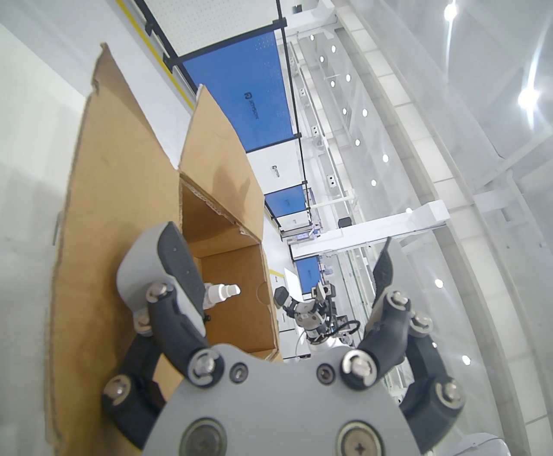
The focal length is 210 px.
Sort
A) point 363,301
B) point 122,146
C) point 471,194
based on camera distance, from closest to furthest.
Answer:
point 122,146 → point 471,194 → point 363,301

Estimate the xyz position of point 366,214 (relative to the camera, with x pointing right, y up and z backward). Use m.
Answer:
(2.646, 0.429, -6.481)

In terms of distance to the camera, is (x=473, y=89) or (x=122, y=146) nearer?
(x=122, y=146)

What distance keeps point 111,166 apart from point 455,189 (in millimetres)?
5694

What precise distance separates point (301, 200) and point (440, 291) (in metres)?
4.092

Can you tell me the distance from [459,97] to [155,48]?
200.77 inches

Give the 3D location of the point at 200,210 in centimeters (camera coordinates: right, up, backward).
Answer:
(-11.2, 2.3, -28.0)

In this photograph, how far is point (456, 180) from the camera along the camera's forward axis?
4.308m

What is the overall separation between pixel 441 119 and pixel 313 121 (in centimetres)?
349.5

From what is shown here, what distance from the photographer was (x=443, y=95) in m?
4.064

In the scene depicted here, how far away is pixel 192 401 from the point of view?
0.054m

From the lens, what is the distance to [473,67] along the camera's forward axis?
3.260 metres

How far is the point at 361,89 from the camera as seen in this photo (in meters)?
5.931

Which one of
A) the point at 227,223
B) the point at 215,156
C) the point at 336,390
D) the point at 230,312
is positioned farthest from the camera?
the point at 230,312

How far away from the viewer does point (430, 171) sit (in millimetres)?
4447

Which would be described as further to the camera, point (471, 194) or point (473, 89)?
point (471, 194)

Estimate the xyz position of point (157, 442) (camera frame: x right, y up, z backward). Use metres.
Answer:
(-0.031, -0.053, -0.046)

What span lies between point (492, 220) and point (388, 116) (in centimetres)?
345.9

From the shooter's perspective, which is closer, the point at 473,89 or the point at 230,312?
the point at 230,312

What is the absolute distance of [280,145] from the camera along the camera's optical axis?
3.187 meters

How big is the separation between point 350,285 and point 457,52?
20.242 feet

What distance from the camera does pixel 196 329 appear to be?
75mm

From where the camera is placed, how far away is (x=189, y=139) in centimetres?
21.9
